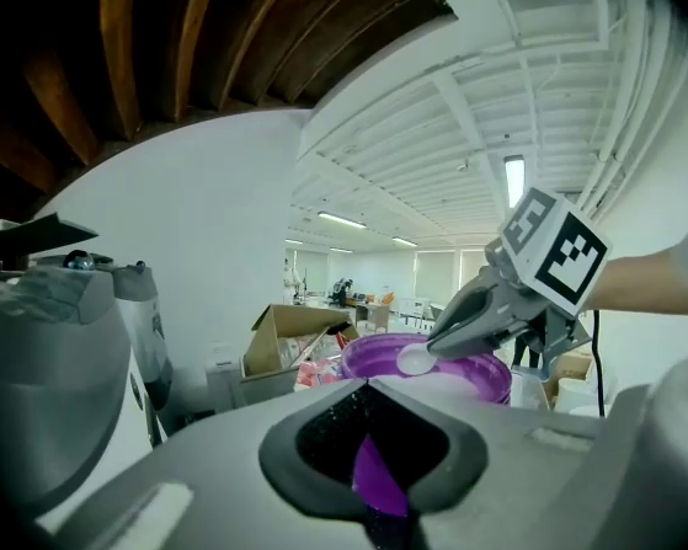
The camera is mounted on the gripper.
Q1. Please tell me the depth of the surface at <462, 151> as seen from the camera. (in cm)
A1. Approximately 162 centimeters.

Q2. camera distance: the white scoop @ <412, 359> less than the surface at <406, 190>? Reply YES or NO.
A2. YES

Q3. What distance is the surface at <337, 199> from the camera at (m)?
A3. Estimated at 3.33 meters.

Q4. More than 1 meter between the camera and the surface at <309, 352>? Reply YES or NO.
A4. NO

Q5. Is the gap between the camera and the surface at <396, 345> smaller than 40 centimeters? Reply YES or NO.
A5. YES

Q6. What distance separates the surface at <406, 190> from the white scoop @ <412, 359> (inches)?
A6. Around 122 inches.

